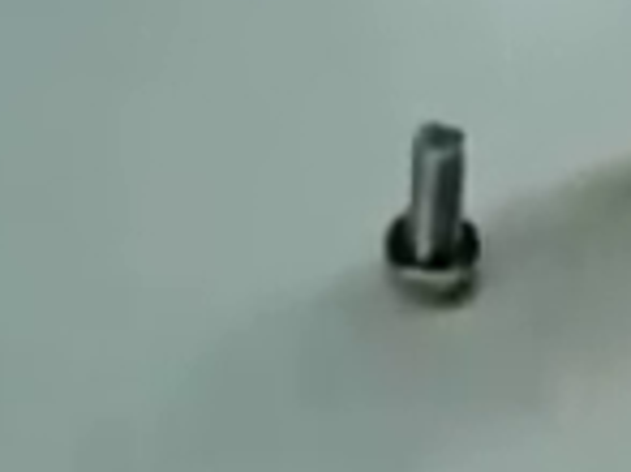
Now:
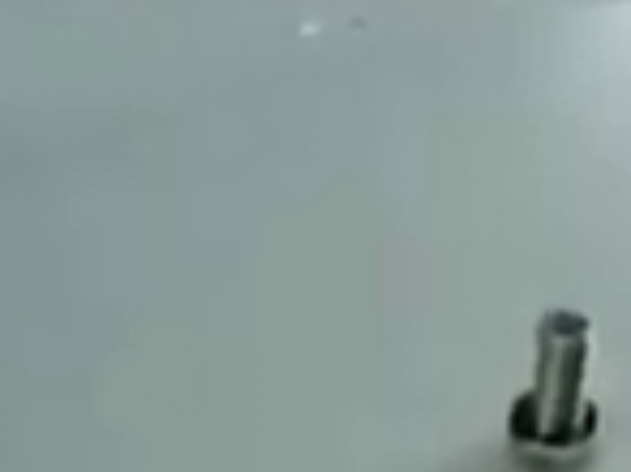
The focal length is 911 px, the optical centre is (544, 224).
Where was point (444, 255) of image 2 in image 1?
[318, 82]
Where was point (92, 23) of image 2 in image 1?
out of view
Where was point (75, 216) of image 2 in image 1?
out of view
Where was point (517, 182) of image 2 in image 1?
[395, 3]
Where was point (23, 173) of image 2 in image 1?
out of view
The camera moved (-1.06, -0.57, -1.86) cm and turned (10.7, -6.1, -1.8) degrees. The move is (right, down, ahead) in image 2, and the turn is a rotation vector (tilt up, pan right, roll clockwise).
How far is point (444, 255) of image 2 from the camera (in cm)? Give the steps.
In image 1: (318, 82)
Lens distortion: too large to triangulate
Estimated depth ≈ 45.0 cm
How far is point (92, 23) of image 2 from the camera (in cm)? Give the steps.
In image 1: out of view, so can't triangulate
Estimated depth ≈ 65.0 cm
